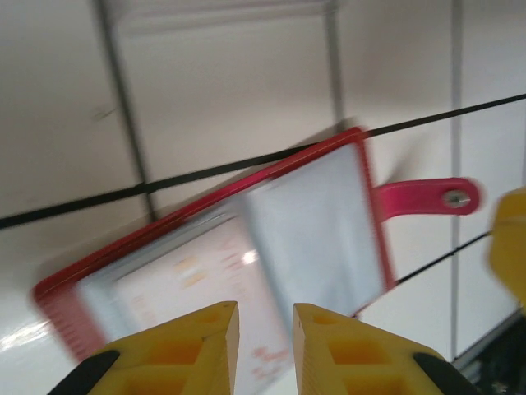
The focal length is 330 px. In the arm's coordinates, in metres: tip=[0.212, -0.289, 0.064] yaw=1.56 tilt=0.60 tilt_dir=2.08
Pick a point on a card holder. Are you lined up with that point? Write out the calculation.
Card holder: at (316, 218)
Where the gripper would land if it went straight down: (206, 264)
Gap right in the image ≈ 0.058 m
Gap up in the image ≈ 0.013 m
Image right, in the arm's axes = (cos(yaw), sin(yaw)) = (cos(1.56), sin(1.56)) = (0.011, 1.000)
Image up, in the arm's axes = (-sin(yaw), cos(yaw)) = (-1.000, 0.011)
Move = gap right · image right + gap up · image up = 0.058 · (0.011, 1.000) + 0.013 · (-1.000, 0.011) = (-0.012, 0.058) m
Goal = tip + move = (0.212, -0.289) + (-0.012, 0.058) = (0.200, -0.231) m
Length of the move = √((-0.012)² + 0.058²) = 0.059 m
Lined up (within 0.02 m)? 0.059 ≥ 0.02, so no
